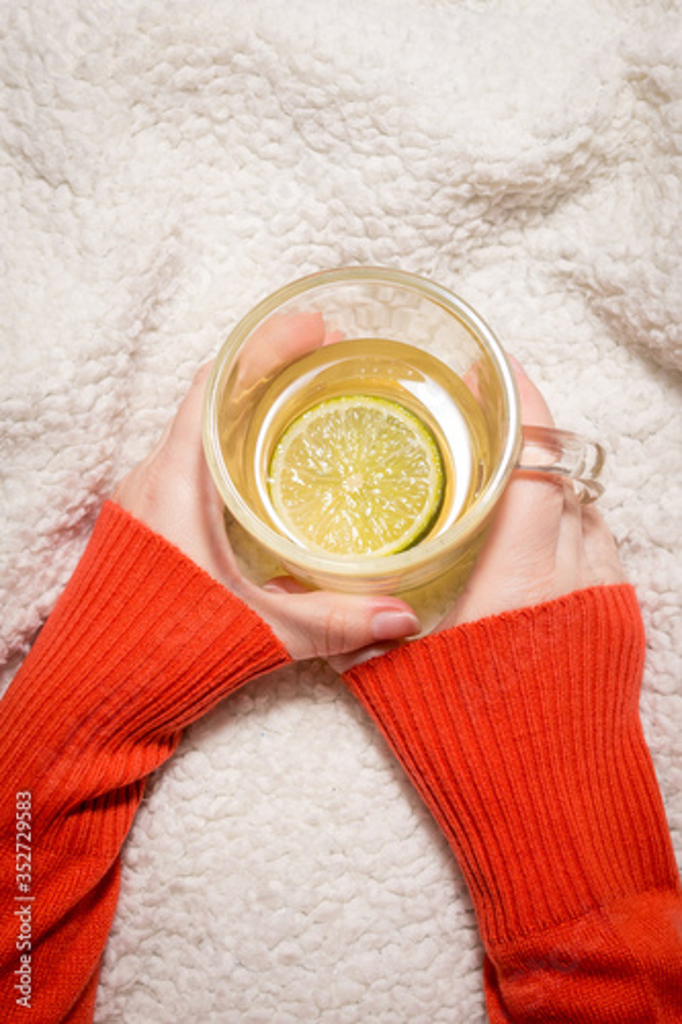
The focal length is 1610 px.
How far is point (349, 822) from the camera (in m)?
0.530
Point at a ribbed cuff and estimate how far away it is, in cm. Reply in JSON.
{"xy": [531, 754], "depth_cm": 50.1}
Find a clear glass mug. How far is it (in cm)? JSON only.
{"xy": [371, 320], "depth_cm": 50.2}
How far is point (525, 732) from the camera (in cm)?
50.1
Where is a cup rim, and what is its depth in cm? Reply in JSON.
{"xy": [367, 560], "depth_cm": 46.4}
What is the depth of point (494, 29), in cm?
53.1
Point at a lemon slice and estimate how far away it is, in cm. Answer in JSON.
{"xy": [357, 478], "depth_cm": 49.9}
